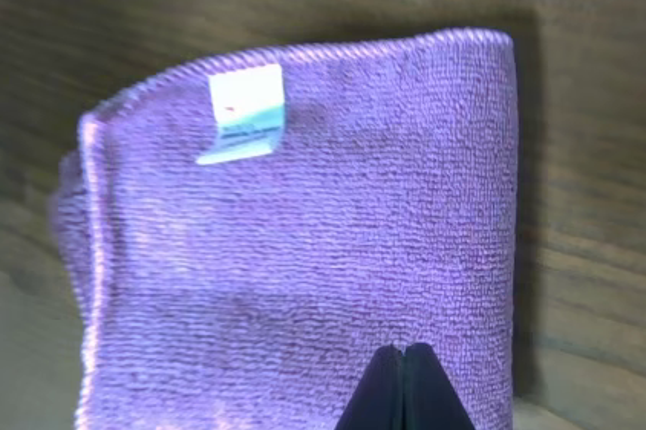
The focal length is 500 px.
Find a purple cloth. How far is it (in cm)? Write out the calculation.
Position in the image: (300, 256)
Endpoints: (62, 247), (513, 246)
Size in pixels = sqrt((513 - 62)^2 + (247 - 246)^2) = 451 px
Real size: about 15.1 cm
Distance from the camera = focal length * real size / size in pixels = 500 * 15.1 / 451 = 16.7 cm
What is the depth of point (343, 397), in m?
0.148
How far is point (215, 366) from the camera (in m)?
0.153
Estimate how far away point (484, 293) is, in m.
0.146
